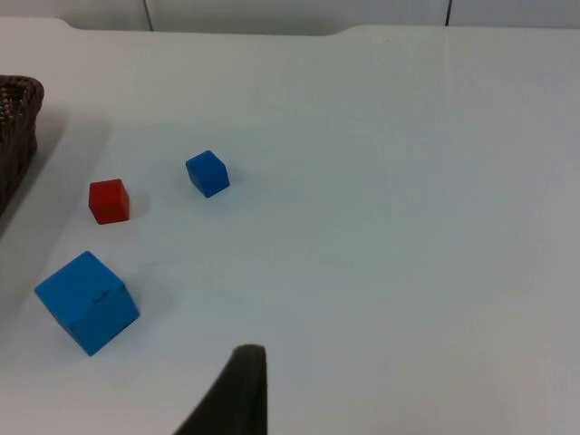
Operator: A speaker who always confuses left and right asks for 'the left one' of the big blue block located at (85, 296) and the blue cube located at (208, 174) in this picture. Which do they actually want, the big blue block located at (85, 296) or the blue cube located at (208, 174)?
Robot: The blue cube
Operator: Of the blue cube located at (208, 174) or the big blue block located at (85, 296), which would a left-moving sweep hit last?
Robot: The big blue block
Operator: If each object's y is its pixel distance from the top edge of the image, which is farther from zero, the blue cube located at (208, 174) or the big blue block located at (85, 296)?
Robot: The big blue block
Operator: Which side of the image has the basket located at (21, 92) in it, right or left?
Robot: Left
